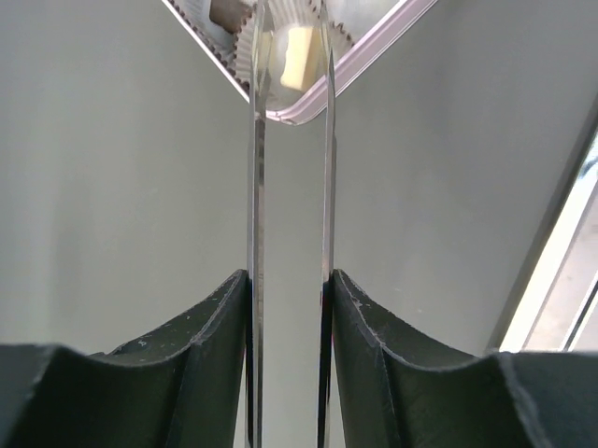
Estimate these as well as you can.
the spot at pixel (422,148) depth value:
0.238 metres
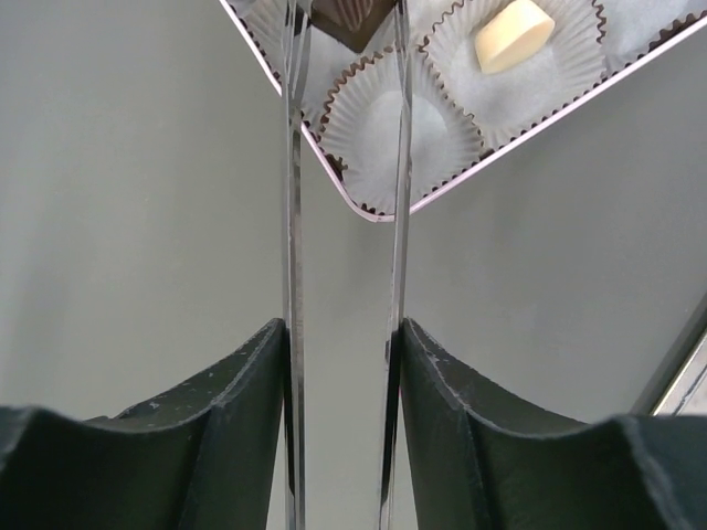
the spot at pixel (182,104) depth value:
0.230 metres
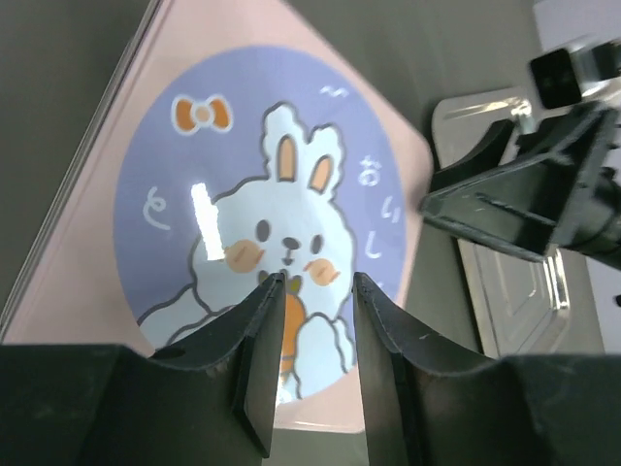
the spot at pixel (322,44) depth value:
0.184 metres
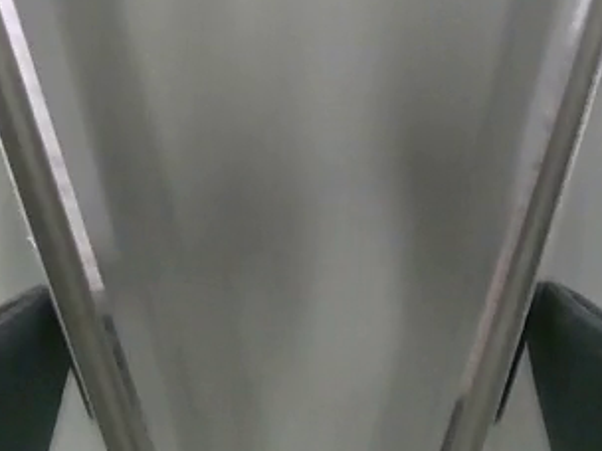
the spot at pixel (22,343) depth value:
0.124 metres
